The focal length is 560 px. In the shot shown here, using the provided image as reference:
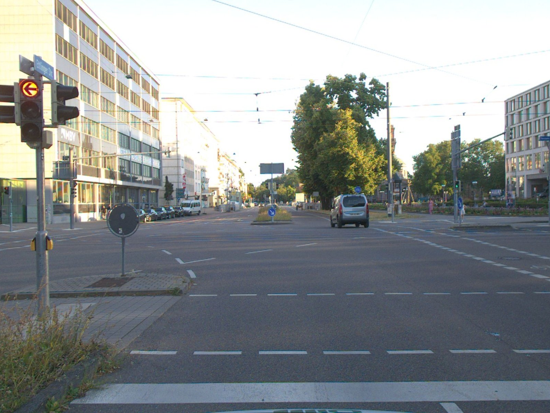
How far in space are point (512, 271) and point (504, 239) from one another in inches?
321

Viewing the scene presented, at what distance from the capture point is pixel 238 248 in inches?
748

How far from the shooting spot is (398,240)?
21.3 metres

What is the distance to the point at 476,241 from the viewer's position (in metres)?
20.2

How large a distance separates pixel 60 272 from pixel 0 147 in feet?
147

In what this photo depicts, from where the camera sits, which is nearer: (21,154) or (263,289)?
(263,289)

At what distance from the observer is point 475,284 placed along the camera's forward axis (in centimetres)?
1080

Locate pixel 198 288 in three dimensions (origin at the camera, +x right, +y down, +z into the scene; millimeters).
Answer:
(-1444, 1468, 10537)

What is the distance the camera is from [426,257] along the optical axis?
15638 mm

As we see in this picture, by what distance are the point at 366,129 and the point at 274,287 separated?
5979 centimetres

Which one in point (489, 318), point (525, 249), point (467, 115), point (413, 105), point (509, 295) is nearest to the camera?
point (489, 318)

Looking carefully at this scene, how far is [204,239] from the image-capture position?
24.3 m

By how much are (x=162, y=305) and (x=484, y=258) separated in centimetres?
1008

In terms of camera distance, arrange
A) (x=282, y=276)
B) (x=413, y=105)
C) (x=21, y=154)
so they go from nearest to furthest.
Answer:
(x=282, y=276) → (x=413, y=105) → (x=21, y=154)

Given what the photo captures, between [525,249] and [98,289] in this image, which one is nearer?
[98,289]

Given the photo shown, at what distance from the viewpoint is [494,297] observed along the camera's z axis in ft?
30.8

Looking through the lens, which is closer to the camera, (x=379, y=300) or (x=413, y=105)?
(x=379, y=300)

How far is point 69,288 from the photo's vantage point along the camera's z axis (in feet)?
33.9

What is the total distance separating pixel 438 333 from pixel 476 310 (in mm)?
1884

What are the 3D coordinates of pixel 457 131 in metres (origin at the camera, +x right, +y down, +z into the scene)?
(14.27, -5.58, 43.11)

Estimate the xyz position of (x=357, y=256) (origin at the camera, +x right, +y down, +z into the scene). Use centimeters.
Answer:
(241, 139, 1611)

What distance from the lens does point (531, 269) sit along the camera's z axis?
12.9 metres

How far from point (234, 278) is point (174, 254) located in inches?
241
